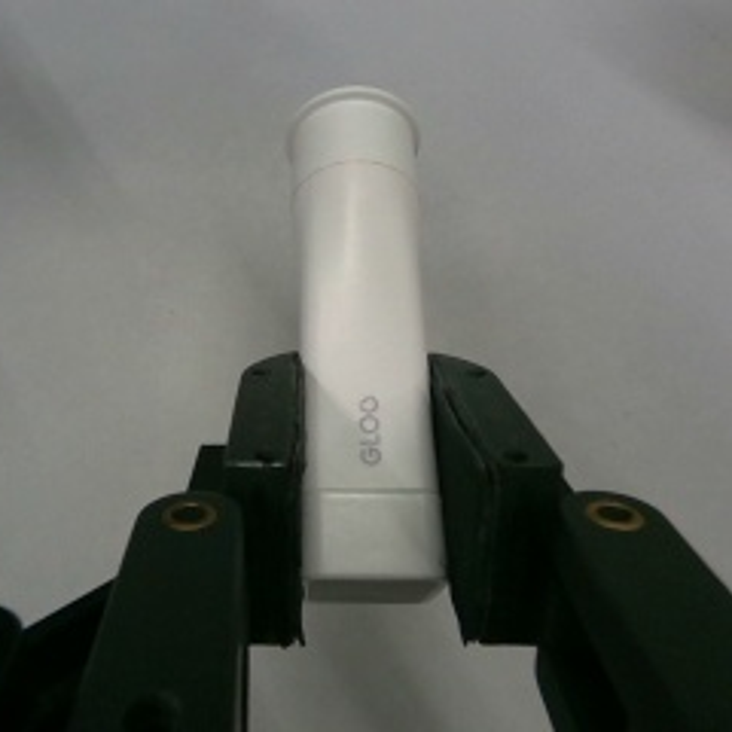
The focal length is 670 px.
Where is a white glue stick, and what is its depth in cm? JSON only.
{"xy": [361, 306], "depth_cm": 8.6}
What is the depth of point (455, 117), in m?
0.20
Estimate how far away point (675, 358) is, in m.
0.16
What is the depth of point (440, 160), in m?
0.19
